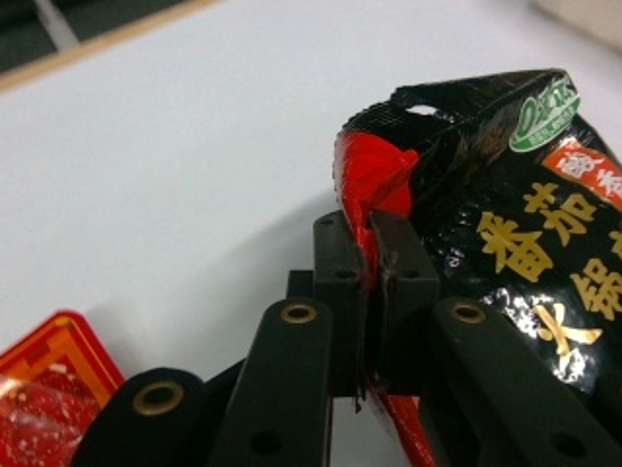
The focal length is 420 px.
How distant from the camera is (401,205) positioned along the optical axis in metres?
0.107

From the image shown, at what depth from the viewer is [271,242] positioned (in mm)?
217

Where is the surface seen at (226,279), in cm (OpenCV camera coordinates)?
(-4.1, 2.2, 20.7)

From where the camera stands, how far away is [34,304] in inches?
7.98

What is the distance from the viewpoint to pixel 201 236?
0.220 metres

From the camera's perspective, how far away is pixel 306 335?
67 mm

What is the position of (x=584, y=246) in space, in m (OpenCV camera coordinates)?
(0.074, 0.003, 0.112)

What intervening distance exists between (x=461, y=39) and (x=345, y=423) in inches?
10.64

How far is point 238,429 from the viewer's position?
0.050m

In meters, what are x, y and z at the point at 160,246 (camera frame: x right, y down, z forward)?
(-0.077, 0.006, 0.218)

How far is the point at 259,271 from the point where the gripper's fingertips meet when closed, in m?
0.102

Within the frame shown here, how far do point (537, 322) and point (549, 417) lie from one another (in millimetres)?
53

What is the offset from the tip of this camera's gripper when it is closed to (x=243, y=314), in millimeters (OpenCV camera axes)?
(-43, 30, 84)

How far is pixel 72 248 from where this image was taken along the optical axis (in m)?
0.219

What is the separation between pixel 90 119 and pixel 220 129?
0.085 meters

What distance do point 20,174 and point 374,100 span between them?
0.217 meters

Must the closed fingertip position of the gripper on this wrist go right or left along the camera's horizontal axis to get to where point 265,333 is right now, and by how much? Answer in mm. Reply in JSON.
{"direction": "left", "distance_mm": 19}

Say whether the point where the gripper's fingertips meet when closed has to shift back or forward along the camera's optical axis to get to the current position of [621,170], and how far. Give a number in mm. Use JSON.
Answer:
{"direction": "forward", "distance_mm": 28}

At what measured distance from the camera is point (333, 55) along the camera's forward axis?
29.7 centimetres

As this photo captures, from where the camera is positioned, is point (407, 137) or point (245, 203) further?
point (245, 203)

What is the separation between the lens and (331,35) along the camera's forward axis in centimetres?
30.9

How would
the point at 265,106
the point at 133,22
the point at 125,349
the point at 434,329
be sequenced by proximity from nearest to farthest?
1. the point at 434,329
2. the point at 125,349
3. the point at 265,106
4. the point at 133,22

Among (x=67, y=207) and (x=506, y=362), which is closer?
(x=506, y=362)

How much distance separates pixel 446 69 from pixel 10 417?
11.86 inches

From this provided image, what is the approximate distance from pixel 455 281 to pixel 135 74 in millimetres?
274

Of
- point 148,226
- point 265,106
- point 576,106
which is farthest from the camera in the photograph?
point 265,106

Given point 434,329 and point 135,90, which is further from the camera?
point 135,90
